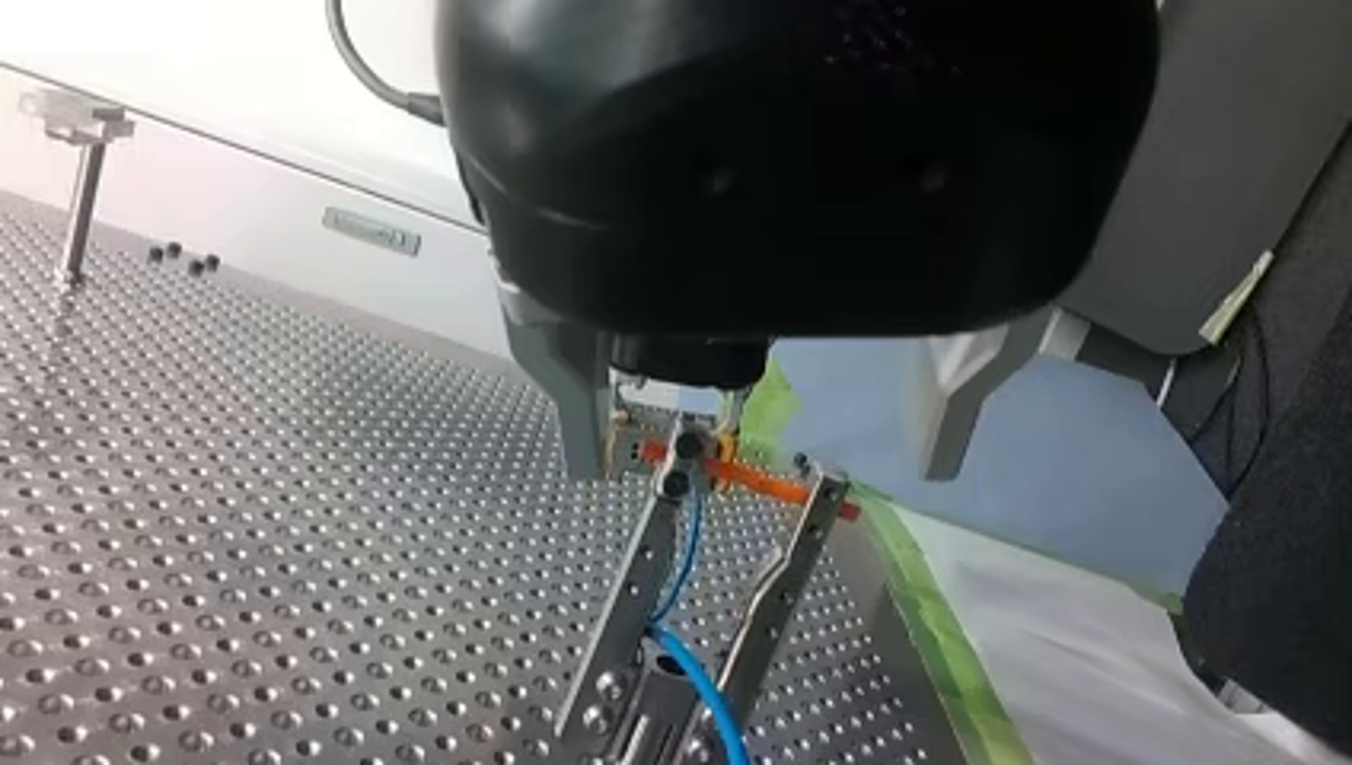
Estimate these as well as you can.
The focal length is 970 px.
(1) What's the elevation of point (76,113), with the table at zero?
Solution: 107 mm
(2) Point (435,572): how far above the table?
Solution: 0 mm
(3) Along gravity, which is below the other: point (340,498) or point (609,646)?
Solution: Point (340,498)
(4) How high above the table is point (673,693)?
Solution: 121 mm
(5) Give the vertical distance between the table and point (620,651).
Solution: 125 mm
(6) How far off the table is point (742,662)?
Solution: 130 mm
